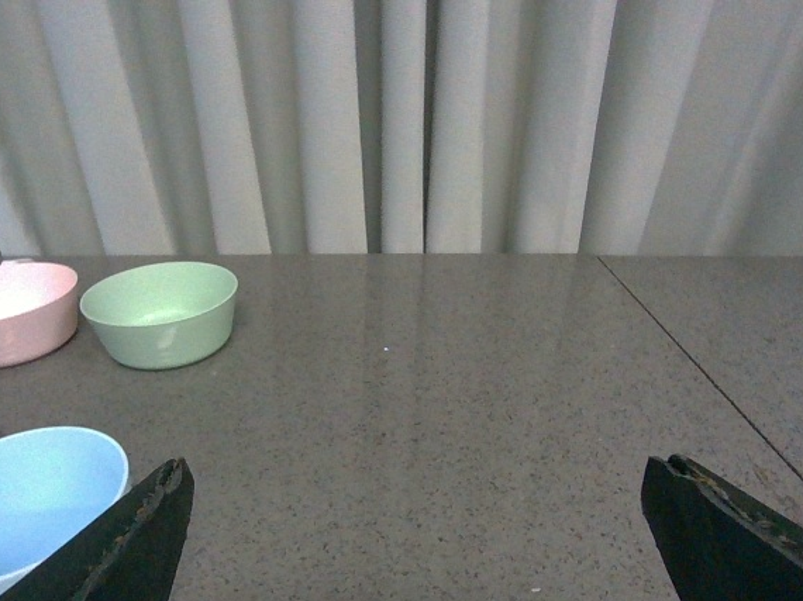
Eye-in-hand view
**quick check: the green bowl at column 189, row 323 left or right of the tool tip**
left

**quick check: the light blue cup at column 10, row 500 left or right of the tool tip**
left

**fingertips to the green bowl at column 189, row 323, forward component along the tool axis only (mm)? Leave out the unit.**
276

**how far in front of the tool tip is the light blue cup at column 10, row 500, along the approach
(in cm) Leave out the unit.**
9.5

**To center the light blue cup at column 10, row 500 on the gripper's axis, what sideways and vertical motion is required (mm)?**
left by 155, down by 106

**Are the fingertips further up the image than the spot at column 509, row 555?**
yes

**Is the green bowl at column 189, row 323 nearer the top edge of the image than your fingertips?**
yes

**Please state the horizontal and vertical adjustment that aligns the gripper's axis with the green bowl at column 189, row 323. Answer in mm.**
left by 128, down by 116

